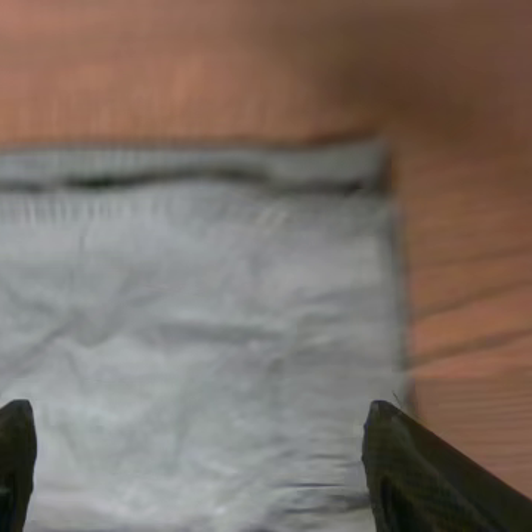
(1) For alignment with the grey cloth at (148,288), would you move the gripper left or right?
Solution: left
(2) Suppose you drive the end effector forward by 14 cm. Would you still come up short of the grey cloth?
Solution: yes
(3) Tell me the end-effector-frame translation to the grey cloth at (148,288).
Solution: 3.0 cm to the left / 5.8 cm down / 17.7 cm forward
